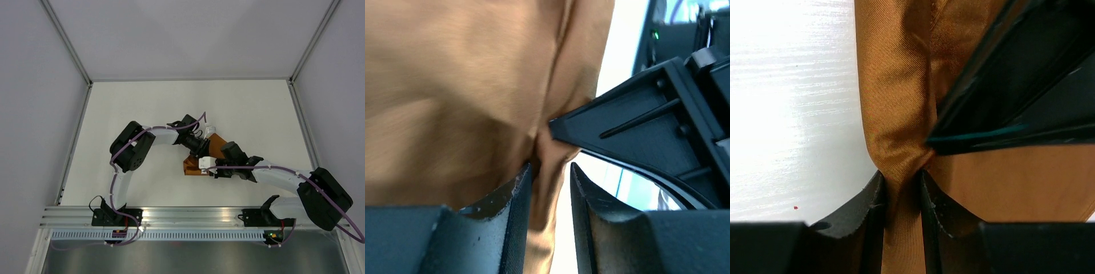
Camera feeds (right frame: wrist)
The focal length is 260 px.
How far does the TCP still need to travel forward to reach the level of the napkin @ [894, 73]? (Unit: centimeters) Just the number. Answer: 2.4
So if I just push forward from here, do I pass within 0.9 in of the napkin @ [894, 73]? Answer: No
